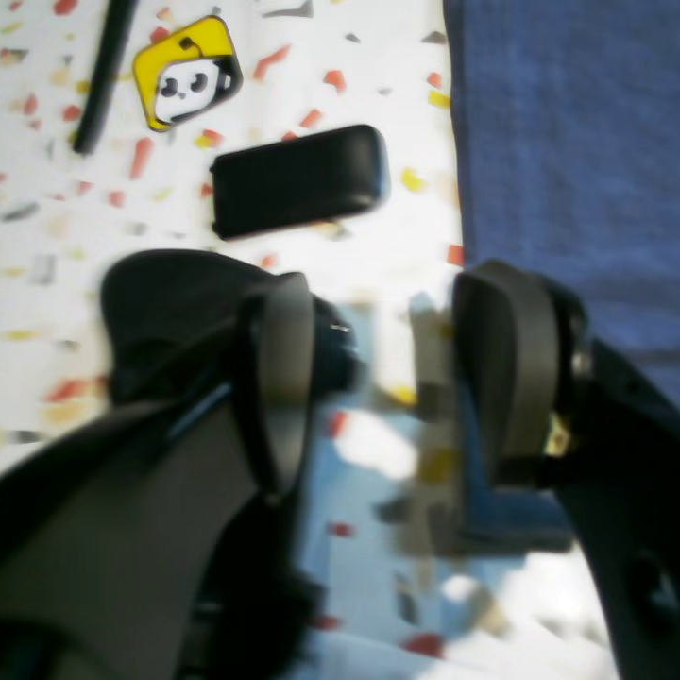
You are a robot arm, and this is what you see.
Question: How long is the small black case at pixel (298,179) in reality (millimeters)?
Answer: I'd guess 75 mm.

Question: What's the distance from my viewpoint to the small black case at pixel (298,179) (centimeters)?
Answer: Somewhere near 20.6 cm.

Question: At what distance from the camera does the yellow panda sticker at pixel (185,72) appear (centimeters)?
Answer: I'd say 23.9 cm.

